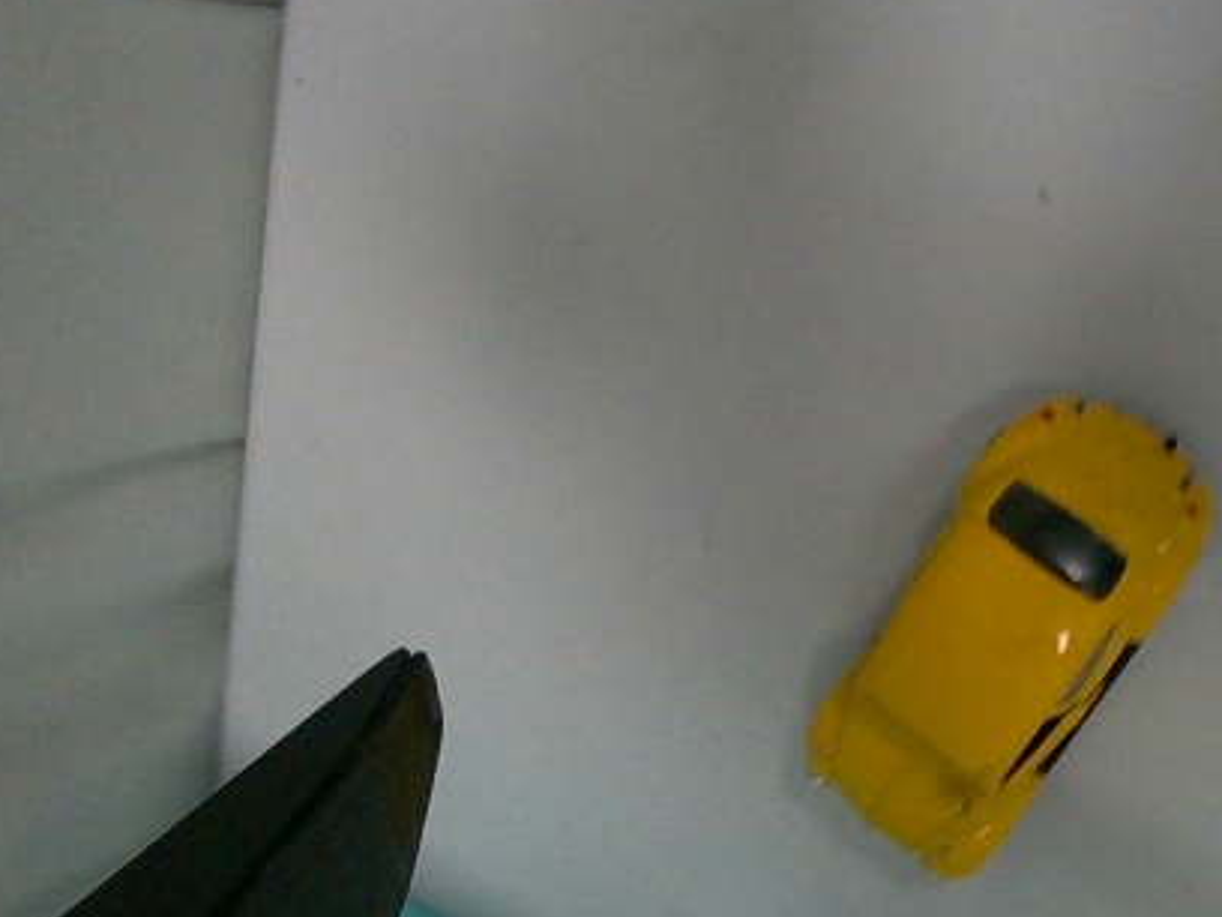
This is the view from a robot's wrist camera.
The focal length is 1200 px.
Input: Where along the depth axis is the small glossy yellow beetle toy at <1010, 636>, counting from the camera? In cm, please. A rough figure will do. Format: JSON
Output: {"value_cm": 22}
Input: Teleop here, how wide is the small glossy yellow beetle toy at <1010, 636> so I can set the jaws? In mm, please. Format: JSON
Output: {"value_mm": 43}
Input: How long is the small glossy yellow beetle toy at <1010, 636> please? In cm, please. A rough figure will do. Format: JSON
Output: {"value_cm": 10}
